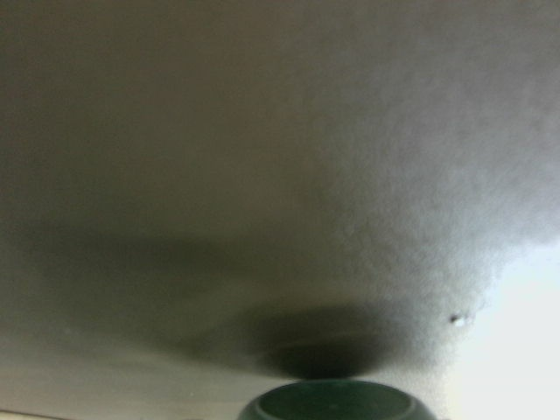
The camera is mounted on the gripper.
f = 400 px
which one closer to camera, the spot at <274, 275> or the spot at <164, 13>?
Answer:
spot at <164, 13>
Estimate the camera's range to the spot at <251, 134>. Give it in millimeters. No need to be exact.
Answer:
45
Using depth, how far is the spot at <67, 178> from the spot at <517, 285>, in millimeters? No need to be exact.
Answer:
74
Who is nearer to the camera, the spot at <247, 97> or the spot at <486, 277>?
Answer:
spot at <247, 97>
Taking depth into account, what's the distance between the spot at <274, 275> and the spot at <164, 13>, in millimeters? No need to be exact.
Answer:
45
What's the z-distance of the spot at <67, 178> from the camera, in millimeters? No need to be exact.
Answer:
49
